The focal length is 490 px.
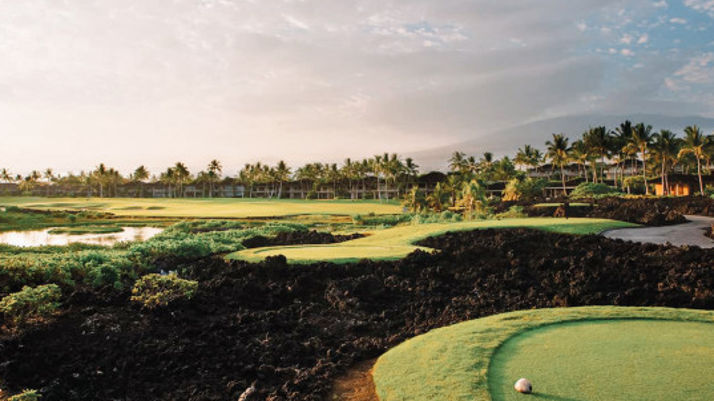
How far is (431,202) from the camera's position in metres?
60.6

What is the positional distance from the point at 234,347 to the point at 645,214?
30.4 meters

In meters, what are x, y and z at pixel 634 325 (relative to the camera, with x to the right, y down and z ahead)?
(4.97, 2.25, 9.01)

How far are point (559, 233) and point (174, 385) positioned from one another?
1906 centimetres

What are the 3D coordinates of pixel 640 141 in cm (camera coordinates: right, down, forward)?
(4065, -851, 7182)

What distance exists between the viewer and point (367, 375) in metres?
8.17

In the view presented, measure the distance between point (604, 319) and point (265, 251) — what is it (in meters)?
13.6

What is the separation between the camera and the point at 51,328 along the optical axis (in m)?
10.1

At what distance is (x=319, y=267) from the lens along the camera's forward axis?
1540cm

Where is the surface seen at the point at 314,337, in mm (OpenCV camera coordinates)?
(-864, 2772, 9977)

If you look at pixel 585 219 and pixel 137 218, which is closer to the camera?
pixel 585 219

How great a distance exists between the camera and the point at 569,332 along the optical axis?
864 centimetres

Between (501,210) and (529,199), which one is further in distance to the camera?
(529,199)

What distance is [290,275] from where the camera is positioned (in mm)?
14917

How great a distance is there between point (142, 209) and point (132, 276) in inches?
2563

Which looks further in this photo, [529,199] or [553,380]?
[529,199]

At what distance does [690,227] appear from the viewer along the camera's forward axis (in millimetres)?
27880

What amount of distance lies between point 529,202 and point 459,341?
51.8 metres

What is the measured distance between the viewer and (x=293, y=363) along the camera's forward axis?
8.96 metres

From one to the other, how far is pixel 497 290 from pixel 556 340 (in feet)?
16.3

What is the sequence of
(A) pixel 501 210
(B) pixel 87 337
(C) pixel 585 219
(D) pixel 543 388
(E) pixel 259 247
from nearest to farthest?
1. (D) pixel 543 388
2. (B) pixel 87 337
3. (E) pixel 259 247
4. (C) pixel 585 219
5. (A) pixel 501 210

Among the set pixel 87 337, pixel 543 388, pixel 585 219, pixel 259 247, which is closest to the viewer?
pixel 543 388

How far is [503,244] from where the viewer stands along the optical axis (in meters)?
18.4
